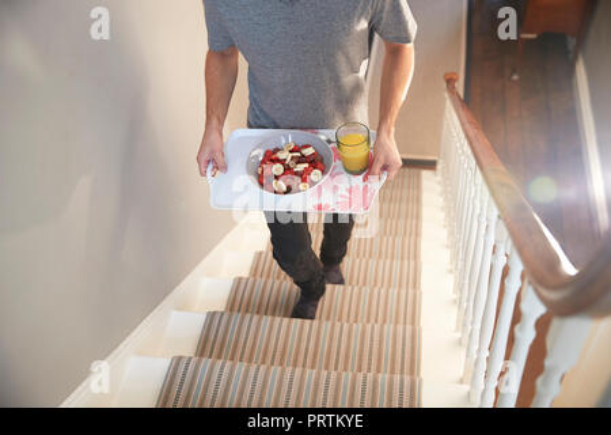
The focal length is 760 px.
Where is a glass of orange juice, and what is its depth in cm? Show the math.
Location: (353, 147)
Edges: (350, 123), (357, 174)
Size in the image = sqrt((357 - 350)^2 + (174 - 123)^2) = 51 px
True size ≈ 12.5 cm
Depth = focal length * true size / size in the image = 760 * 12.5 / 51 = 186.3 cm
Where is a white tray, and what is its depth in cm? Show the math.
Location: (306, 201)
Edges: (208, 171), (376, 195)
Size in the image = sqrt((376 - 208)^2 + (195 - 171)^2) = 170 px
True size ≈ 40.8 cm
Depth = focal length * true size / size in the image = 760 * 40.8 / 170 = 182.4 cm
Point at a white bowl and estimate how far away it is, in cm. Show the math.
Location: (280, 144)
Edges: (246, 159), (330, 147)
Size in the image = sqrt((330 - 246)^2 + (159 - 147)^2) = 85 px
True size ≈ 21.6 cm
Depth = focal length * true size / size in the image = 760 * 21.6 / 85 = 193.1 cm
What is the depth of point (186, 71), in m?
2.36
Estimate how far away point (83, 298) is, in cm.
195.4
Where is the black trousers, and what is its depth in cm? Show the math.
Location: (302, 248)
Edges: (265, 212), (333, 265)
Size in the image = sqrt((333 - 265)^2 + (265 - 212)^2) = 86 px
True size ≈ 24.3 cm
Depth = focal length * true size / size in the image = 760 * 24.3 / 86 = 214.7 cm
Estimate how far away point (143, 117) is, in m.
2.14
